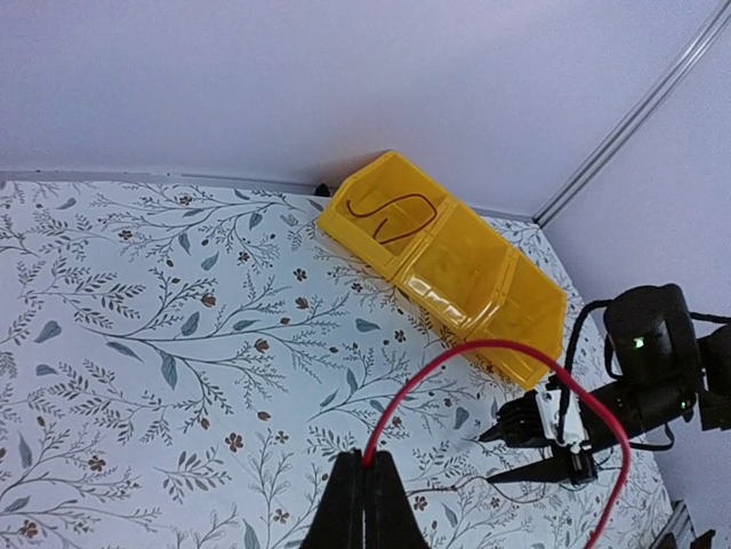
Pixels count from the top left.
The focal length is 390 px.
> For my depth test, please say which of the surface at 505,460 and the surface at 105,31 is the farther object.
the surface at 505,460
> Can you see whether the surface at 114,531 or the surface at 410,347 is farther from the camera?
the surface at 410,347
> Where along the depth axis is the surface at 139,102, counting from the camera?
383 millimetres
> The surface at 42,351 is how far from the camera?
274 millimetres
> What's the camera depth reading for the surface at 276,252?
467 millimetres
